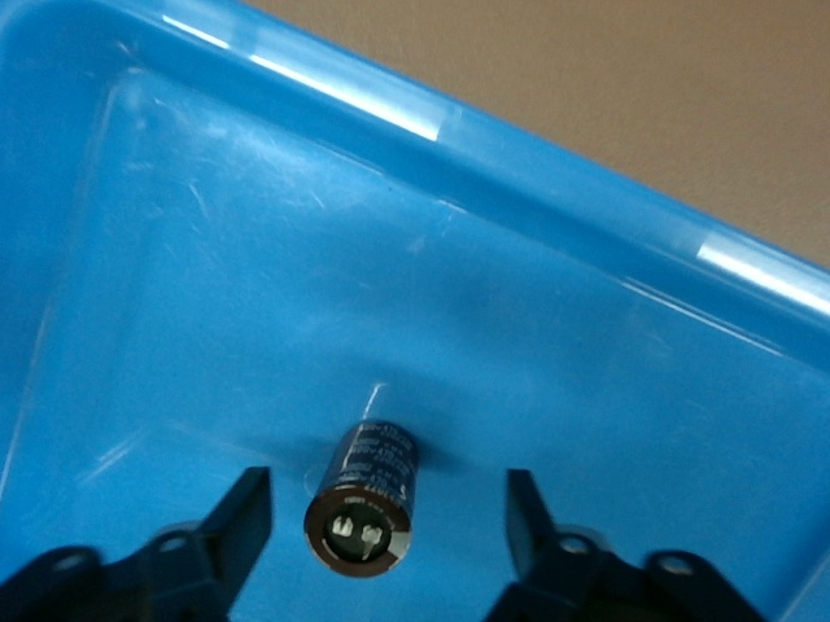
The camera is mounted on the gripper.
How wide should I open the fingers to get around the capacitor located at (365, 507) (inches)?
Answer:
1.1 inches.
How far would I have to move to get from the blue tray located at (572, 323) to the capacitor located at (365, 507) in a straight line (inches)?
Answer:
3.4 inches.
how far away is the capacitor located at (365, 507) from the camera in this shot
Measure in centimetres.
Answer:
13.8 centimetres.
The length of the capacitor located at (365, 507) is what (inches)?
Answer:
2.0 inches.
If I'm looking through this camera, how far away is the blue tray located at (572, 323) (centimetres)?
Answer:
16.6 centimetres.
